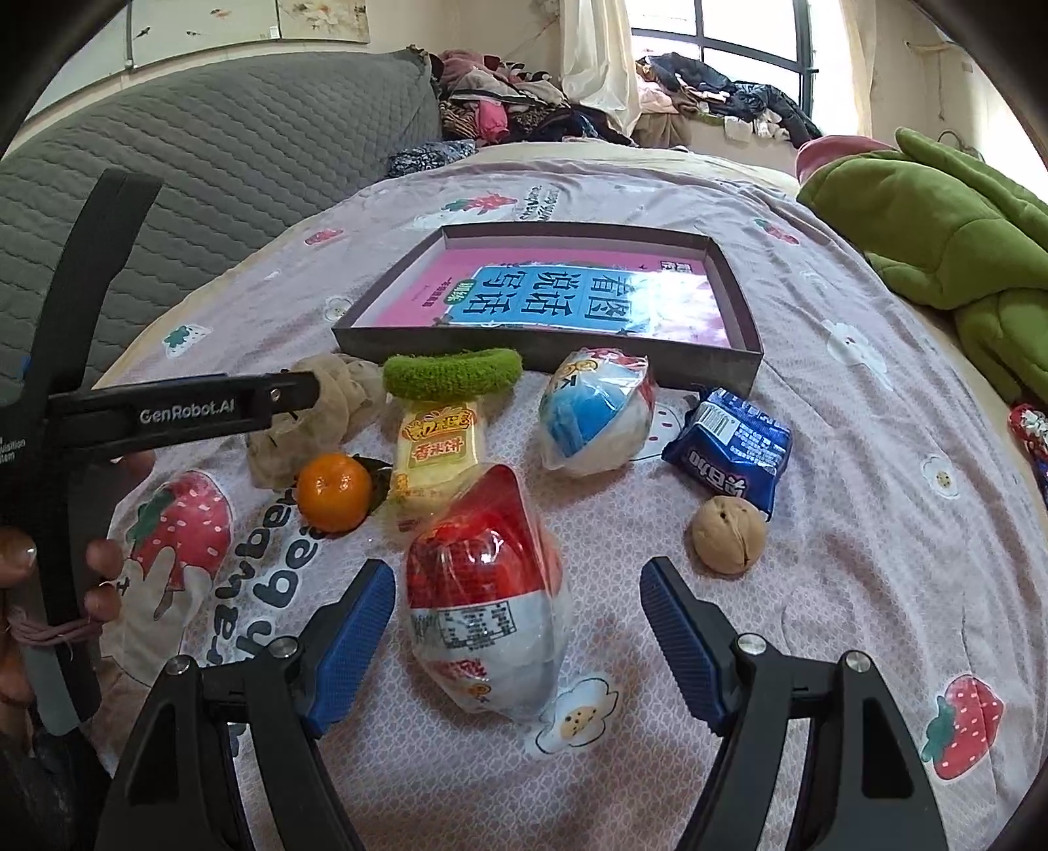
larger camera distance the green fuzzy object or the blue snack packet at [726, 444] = green fuzzy object
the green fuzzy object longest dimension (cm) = 7.3
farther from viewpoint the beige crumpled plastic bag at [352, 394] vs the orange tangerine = beige crumpled plastic bag
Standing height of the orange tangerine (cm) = 1.9
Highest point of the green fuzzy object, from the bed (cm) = 3.4
